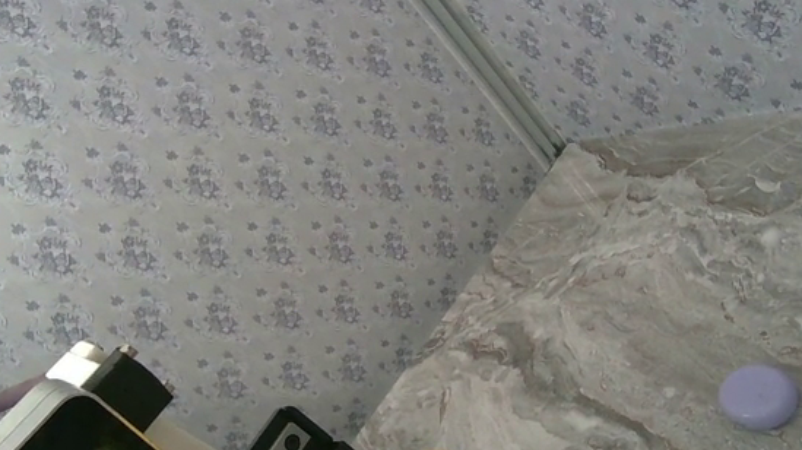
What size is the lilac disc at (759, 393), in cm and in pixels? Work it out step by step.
Physical span ~ 4.9 cm
Opposite edges: (748, 429), (769, 365)
Span in pixels = sqrt((769 - 748)**2 + (429 - 365)**2) = 67 px
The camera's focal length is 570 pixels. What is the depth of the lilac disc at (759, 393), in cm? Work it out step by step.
Distance = focal length * physical span / span in pixels = 570 * 4.9 / 67 = 41.7 cm
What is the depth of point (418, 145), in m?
0.840
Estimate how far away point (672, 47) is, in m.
0.644
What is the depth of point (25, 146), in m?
0.625
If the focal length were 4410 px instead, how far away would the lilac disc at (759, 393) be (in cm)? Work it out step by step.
Distance = focal length * physical span / span in pixels = 4410 * 4.9 / 67 = 322.5 cm
